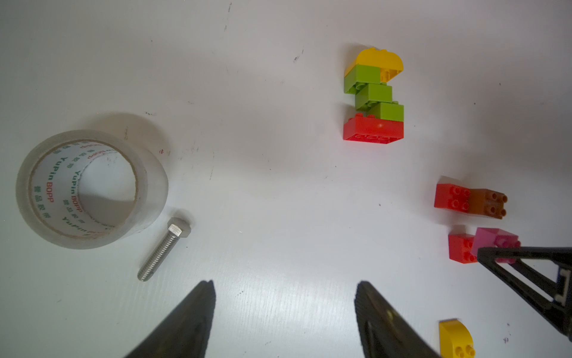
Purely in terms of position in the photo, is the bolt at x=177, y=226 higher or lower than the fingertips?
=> In the photo, the bolt at x=177, y=226 appears higher than the fingertips.
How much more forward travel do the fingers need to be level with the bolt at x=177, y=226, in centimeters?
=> Estimated 9.7 cm.
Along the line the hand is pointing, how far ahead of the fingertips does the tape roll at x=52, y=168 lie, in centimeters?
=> The tape roll at x=52, y=168: 9.9 cm.
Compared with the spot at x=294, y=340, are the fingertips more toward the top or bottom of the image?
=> The fingertips are nearer the top of the image than the spot at x=294, y=340.
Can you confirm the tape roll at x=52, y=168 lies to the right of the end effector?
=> no
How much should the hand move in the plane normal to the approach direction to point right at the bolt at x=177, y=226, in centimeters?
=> Move 10.9 cm left and 4.4 cm down.
